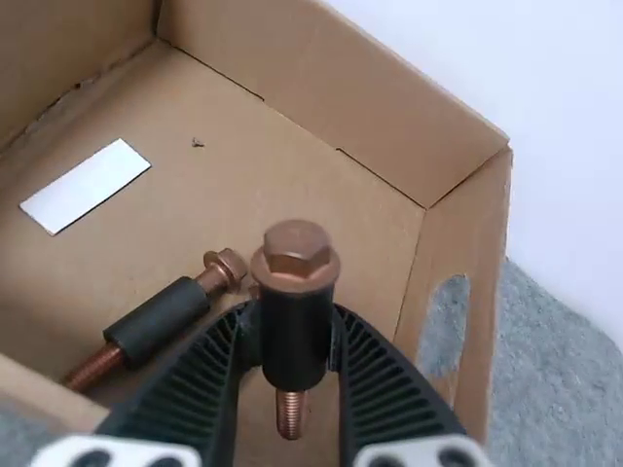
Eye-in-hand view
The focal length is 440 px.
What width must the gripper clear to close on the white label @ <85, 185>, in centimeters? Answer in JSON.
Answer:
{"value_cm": 2}
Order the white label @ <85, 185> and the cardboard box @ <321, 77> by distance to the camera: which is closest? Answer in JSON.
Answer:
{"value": "white label"}
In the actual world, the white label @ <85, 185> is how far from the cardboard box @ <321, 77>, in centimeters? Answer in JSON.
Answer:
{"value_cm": 12}
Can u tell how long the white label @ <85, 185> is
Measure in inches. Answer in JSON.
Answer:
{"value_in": 2}
